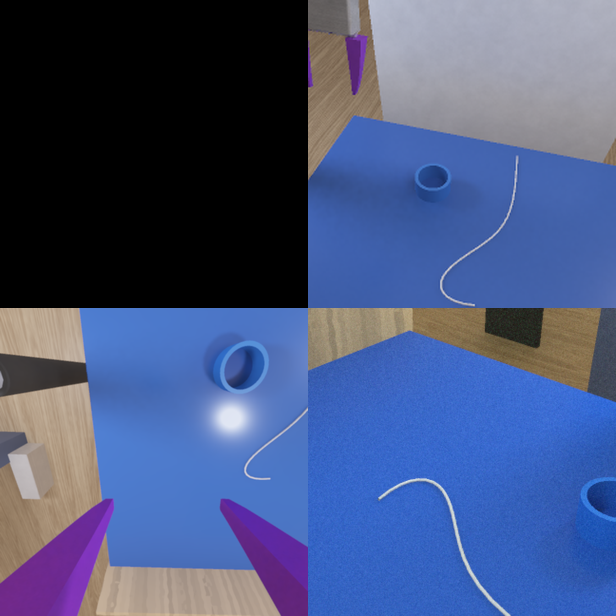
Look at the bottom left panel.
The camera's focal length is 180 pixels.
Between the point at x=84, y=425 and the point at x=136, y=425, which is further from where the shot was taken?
the point at x=84, y=425
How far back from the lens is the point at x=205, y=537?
626 mm
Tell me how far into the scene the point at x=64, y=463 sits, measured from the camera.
1376 mm
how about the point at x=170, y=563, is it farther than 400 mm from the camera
yes
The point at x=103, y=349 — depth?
382 mm
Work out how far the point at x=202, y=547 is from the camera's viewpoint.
649 mm
